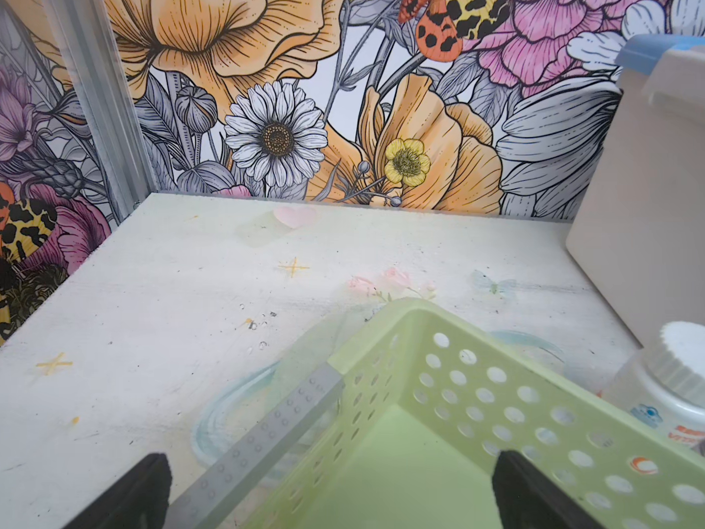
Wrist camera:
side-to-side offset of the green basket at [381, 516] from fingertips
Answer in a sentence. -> Lining my fingers up with the green basket takes a sideways move of 2.3 centimeters to the right.
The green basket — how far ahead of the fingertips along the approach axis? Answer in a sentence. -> Ignoring sideways offset, the green basket is ahead of the fingertips along the gripper's pointing direction by 4.3 centimeters.
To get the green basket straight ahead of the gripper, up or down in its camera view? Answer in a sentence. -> The gripper, to aim squarely at the green basket, must move in the image down.
